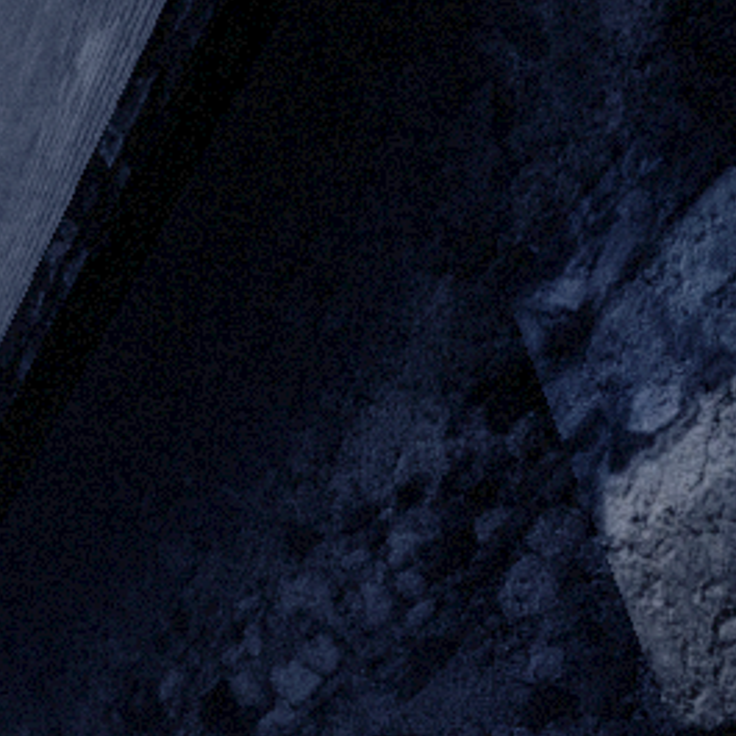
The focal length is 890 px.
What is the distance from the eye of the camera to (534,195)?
100 inches

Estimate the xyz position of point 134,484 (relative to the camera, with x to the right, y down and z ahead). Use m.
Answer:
(-0.99, 0.49, 3.69)

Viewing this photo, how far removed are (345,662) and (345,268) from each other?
57.6 inches

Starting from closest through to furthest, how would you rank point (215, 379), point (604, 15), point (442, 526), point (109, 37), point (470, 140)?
point (604, 15) < point (470, 140) < point (442, 526) < point (215, 379) < point (109, 37)

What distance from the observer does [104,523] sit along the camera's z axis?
3.85 m

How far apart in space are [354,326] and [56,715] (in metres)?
2.78

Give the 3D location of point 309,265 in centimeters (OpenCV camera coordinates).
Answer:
(-21, -35, 299)

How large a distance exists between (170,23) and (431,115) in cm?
80

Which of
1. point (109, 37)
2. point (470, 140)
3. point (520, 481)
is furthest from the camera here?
point (109, 37)

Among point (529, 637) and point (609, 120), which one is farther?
point (529, 637)

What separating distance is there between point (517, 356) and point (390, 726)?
1492 millimetres

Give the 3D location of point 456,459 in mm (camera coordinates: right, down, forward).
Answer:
(272, 288, 2875)

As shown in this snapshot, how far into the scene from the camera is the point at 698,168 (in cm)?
211

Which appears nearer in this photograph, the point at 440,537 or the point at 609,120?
the point at 609,120

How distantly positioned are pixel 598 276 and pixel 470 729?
1.67 meters

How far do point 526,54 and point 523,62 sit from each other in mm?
23

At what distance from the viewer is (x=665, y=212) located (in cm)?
216

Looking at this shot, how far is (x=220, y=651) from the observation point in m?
3.64

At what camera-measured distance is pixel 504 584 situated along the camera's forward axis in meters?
2.89

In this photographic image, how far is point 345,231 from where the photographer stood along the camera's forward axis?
9.47 feet

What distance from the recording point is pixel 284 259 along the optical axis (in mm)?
3033

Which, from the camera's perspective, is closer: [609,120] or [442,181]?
[609,120]

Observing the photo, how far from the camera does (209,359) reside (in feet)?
10.9
